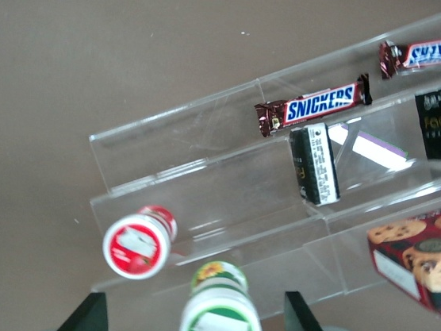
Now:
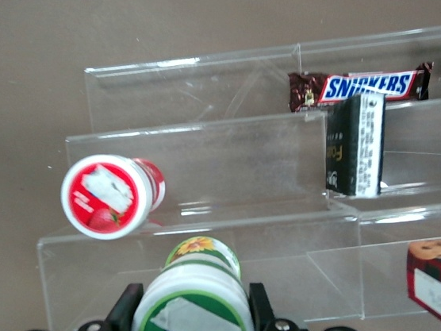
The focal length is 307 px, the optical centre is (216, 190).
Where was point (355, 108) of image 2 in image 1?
[306, 138]
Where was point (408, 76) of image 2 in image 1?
[351, 88]
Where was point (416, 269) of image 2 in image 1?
[374, 251]
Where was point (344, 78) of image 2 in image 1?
[300, 101]
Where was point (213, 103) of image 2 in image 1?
[199, 142]
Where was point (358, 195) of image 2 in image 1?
[322, 203]
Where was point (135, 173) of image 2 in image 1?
[153, 226]
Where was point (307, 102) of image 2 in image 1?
[274, 126]
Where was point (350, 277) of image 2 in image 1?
[330, 265]
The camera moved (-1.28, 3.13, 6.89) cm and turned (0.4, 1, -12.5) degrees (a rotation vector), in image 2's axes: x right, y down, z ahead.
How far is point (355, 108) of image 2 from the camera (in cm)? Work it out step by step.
Same point in image 1: (306, 138)
Lens distortion: small
Corrected for the turn = (306, 138) rotated by (-0.4, -1, 12.5) degrees = (309, 160)
Disparity in y = 160 - 108 = 52 px
Pixels from centre = 160 - 190 = -30 px
Depth = (focal length * move down - pixels from centre * move ahead) / disparity = (307 * 3.13 - (-30) * 6.89) / 52 = (960.91 - (-206.7)) / 52 = 1167.61 / 52 = 22.5 cm
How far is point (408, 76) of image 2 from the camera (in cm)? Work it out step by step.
Same point in image 1: (351, 88)
Lens distortion: small
Corrected for the turn = (351, 88) rotated by (-0.4, -1, 12.5) degrees = (363, 122)
Disparity in y = 122 - 76 = 46 px
Pixels from centre = 122 - 190 = -68 px
Depth = (focal length * move down - pixels from centre * move ahead) / disparity = (307 * 3.13 - (-68) * 6.89) / 46 = (960.91 - (-468.52)) / 46 = 1429.43 / 46 = 31.1 cm
